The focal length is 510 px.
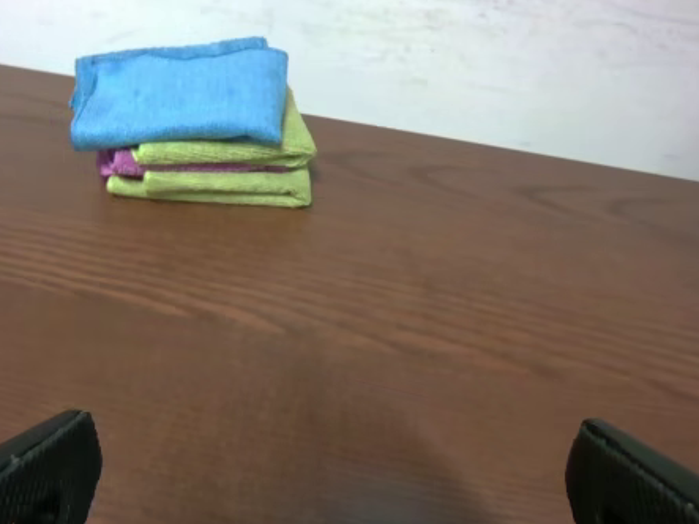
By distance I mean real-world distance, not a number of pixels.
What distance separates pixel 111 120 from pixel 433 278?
0.27m

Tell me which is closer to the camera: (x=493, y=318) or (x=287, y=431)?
(x=287, y=431)

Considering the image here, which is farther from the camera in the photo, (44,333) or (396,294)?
(396,294)

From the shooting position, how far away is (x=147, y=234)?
387 mm

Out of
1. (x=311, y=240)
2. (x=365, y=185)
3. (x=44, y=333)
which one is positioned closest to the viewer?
(x=44, y=333)

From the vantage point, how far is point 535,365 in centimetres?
34.0

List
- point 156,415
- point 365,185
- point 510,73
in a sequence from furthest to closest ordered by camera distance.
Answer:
1. point 510,73
2. point 365,185
3. point 156,415

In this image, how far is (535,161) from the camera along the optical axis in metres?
0.60

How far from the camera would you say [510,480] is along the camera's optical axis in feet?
0.89

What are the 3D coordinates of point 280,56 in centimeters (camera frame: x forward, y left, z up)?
(43.9, 6.0, 17.8)

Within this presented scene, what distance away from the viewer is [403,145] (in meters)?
0.58

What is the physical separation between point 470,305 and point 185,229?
226 mm

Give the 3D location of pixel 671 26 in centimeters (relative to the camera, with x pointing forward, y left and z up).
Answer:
(56.0, -34.7, 25.5)

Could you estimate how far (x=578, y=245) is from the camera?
1.532 feet

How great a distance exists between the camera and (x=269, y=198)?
434 mm

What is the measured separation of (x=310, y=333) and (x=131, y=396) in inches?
4.42

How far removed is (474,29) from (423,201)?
0.750 feet

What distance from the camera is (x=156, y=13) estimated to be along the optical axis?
0.58 meters

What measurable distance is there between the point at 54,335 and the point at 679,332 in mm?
432

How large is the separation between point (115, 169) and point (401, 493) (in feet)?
1.02

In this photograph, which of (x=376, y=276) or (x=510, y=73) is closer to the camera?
(x=376, y=276)

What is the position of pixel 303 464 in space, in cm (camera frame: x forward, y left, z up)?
(25.9, 2.3, -10.3)

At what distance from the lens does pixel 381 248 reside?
1.369ft
